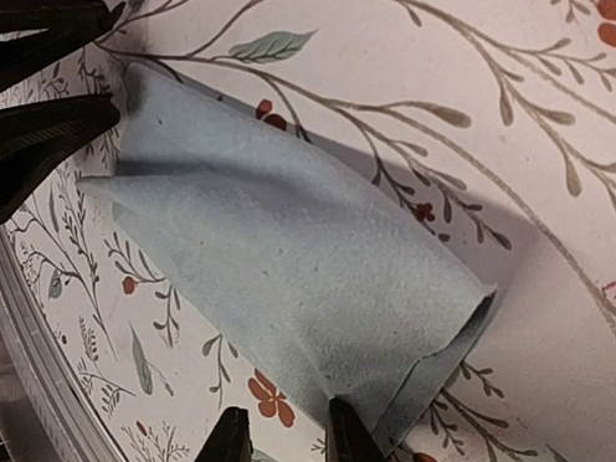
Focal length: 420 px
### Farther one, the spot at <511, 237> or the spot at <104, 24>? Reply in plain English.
The spot at <104, 24> is further away.

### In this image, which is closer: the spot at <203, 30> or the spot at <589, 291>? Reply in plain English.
The spot at <589, 291> is in front.

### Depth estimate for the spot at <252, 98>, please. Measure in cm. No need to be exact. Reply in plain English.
11 centimetres, roughly.

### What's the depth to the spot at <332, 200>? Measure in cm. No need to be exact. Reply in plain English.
Close to 9 centimetres.

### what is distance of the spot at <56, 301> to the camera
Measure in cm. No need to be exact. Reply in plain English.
22 centimetres.

